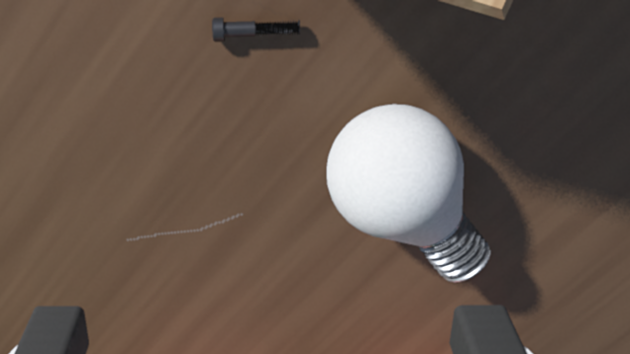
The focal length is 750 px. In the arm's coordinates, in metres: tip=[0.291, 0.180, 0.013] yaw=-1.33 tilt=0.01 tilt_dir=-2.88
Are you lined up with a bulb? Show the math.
Bulb: at (406, 186)
Spot straight below the gripper: (267, 195)
Error right in the image ~ 0.026 m
Error up in the image ~ 0.016 m
Image right, in the arm's axes = (cos(yaw), sin(yaw)) = (cos(-1.33), sin(-1.33)) = (0.238, -0.971)
Image up, in the arm's axes = (-sin(yaw), cos(yaw)) = (0.971, 0.238)
Move = error right * image right + error up * image up = 0.026 * (0.238, -0.971) + 0.016 * (0.971, 0.238) = (0.022, -0.021) m
Target = tip + move = (0.291, 0.180) + (0.022, -0.021) = (0.313, 0.159) m
Distance to move = sqrt(0.022**2 + (-0.021)**2) = 0.030 m
Lined up (within 0.02 m)? 0.030 >= 0.02, so no
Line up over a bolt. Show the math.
Bolt: at (251, 29)
Spot straight below the gripper: (267, 195)
Error right in the image ~ -0.003 m
Error up in the image ~ 0.039 m
Image right, in the arm's axes = (cos(yaw), sin(yaw)) = (cos(-1.33), sin(-1.33)) = (0.238, -0.971)
Image up, in the arm's axes = (-sin(yaw), cos(yaw)) = (0.971, 0.238)
Move = error right * image right + error up * image up = -0.003 * (0.238, -0.971) + 0.039 * (0.971, 0.238) = (0.037, 0.012) m
Target = tip + move = (0.291, 0.180) + (0.037, 0.012) = (0.328, 0.192) m
Distance to move = sqrt(0.037**2 + 0.012**2) = 0.039 m
Already lined up (within 0.02 m)? 0.039 >= 0.02, so no
